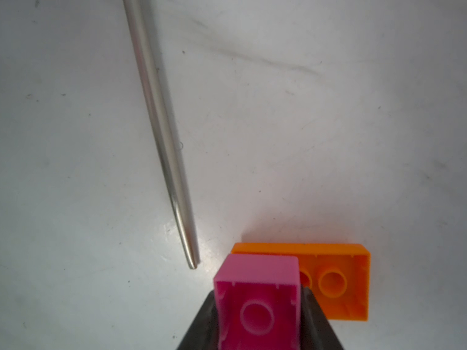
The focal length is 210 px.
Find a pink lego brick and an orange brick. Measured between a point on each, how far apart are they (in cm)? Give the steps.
Pink lego brick: at (257, 285), depth ≈ 8.1 cm
Orange brick: at (333, 265), depth ≈ 9.9 cm
Offset in the image plane ≈ 3.6 cm
Depth offset = 9.9 − 8.1 = 1.8 cm
Total distance = √(offset in the image plane² + depth offset²) = √(3.6² + 1.8²) = 4.0 cm
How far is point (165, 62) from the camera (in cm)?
10.5
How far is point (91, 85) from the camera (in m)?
0.110
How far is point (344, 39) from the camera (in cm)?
9.7
